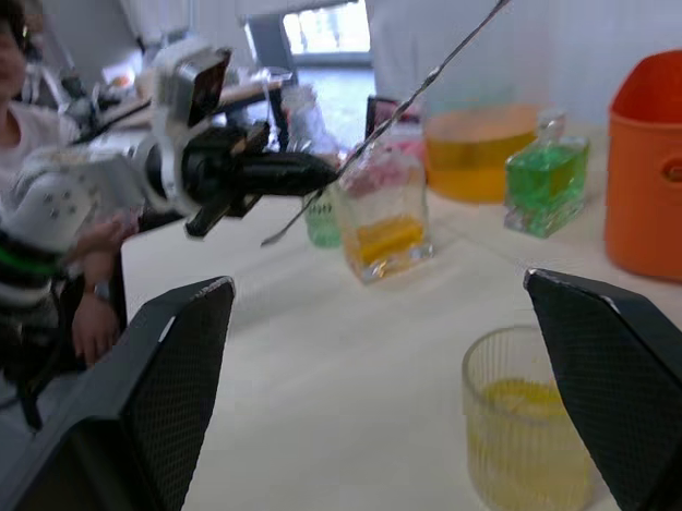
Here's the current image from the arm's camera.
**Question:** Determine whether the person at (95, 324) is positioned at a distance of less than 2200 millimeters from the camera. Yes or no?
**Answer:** yes

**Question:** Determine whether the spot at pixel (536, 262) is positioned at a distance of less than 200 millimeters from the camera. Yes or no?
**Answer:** no

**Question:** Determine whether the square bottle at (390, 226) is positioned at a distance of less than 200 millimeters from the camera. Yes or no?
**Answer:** no

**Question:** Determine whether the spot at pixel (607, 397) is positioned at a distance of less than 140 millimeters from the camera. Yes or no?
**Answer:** yes

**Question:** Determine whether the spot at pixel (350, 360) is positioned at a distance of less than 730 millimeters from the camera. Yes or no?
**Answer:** yes

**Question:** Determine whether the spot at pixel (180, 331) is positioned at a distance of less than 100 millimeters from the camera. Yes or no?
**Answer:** yes

